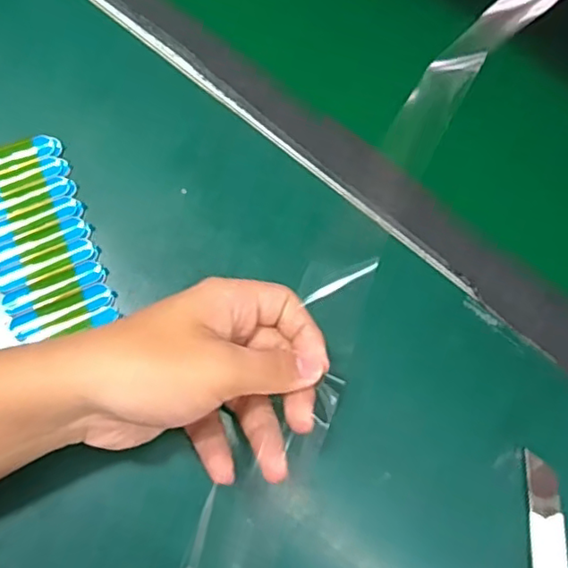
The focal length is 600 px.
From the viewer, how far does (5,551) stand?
1.062 feet

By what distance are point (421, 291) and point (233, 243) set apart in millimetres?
123

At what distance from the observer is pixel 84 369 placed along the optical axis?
25.9cm

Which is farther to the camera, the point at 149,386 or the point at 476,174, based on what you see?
the point at 476,174

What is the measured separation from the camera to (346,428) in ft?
1.21

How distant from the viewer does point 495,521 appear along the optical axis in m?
0.36

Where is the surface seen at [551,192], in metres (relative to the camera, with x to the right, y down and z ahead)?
(0.329, -0.121, 0.789)

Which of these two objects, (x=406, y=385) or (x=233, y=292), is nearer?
(x=233, y=292)

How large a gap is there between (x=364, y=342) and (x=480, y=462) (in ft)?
0.30

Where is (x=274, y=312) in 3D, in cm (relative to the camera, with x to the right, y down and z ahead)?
(-0.7, 1.3, 32.5)

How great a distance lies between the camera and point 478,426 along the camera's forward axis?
0.38m

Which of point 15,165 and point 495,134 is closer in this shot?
point 15,165

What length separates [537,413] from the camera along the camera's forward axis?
0.38 metres

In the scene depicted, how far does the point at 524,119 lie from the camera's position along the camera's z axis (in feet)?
2.56

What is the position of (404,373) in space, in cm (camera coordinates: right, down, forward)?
(7.0, 5.1, 38.1)

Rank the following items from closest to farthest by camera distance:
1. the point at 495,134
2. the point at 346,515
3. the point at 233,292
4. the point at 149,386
the point at 149,386
the point at 233,292
the point at 346,515
the point at 495,134

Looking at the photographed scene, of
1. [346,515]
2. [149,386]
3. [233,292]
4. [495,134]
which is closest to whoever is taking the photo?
[149,386]

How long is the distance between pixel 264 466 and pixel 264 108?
23.5cm

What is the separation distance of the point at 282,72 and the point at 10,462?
714mm

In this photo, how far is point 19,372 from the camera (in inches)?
10.11

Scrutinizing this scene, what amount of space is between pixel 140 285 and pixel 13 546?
15.6cm

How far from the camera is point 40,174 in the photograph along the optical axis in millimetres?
366

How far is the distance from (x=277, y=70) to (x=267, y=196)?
53.0cm
